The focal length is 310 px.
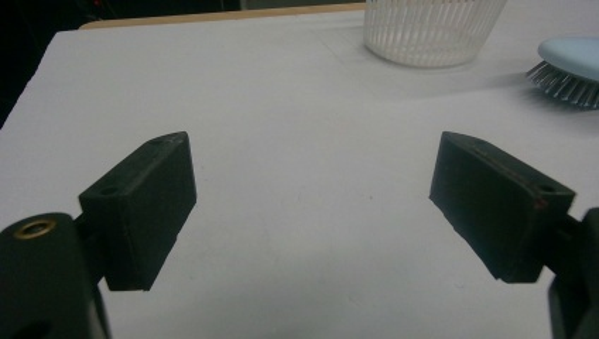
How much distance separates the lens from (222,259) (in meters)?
0.15

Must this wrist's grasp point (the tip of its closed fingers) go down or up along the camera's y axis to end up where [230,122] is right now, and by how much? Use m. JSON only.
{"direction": "up", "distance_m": 0.031}

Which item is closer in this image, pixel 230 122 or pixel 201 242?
pixel 201 242

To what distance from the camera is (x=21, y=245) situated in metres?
0.06

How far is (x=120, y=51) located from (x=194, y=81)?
0.354ft

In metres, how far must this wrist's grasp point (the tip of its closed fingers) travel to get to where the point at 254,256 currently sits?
0.07

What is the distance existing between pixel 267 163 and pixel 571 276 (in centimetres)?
15.8

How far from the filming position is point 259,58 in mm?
309

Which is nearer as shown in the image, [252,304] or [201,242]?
[252,304]

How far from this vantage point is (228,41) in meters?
0.34

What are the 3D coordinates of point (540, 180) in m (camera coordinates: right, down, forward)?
(0.056, 0.002, 0.071)

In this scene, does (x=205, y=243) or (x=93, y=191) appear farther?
(x=205, y=243)

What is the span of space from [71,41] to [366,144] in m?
0.33

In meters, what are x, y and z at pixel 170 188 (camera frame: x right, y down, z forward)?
(-0.036, 0.005, 0.084)

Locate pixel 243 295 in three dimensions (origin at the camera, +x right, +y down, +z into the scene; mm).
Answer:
(-25, 55, 134)

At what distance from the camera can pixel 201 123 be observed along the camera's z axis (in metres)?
0.23

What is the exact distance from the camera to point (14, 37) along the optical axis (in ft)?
3.39

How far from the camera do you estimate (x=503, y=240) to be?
0.248ft

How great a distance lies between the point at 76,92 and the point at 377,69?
267 millimetres

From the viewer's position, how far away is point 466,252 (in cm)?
15.5

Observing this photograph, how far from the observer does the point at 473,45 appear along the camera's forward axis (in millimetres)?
302

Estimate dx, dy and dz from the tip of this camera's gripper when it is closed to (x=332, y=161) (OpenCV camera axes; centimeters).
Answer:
(1.7, -0.1, 9.3)

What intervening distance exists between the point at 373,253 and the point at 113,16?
1.92 metres

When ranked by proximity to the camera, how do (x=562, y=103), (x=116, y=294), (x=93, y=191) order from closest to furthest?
(x=93, y=191) < (x=116, y=294) < (x=562, y=103)

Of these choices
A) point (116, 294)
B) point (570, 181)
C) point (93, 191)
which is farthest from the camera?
point (570, 181)

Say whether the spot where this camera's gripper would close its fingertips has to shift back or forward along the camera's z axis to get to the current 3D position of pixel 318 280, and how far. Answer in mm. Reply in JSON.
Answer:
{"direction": "forward", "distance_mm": 33}
